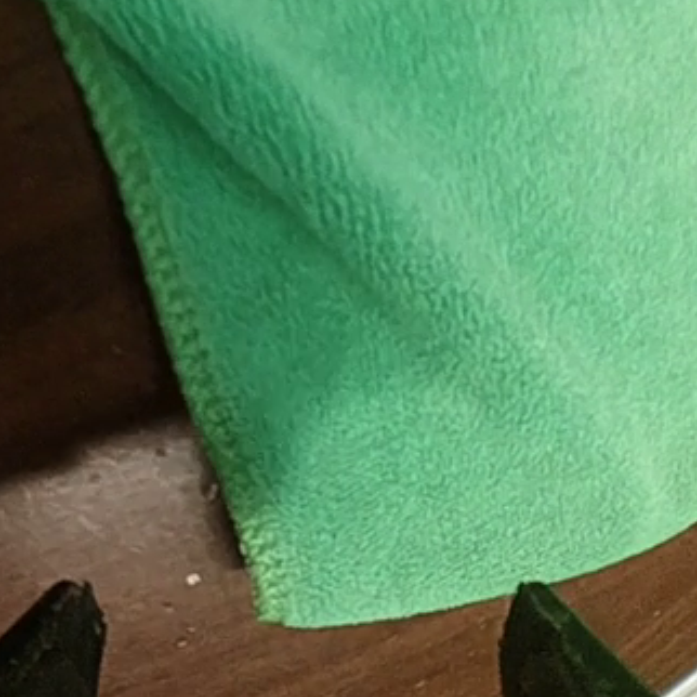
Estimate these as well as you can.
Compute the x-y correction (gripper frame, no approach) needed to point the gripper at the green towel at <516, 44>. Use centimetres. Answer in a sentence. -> The alignment correction needed for the green towel at <516, 44> in the gripper's own frame is 4.0 centimetres right and 6.9 centimetres up.
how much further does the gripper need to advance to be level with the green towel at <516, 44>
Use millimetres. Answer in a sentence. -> For the fingertips to be even with the green towel at <516, 44>, the arm must advance 68 millimetres.
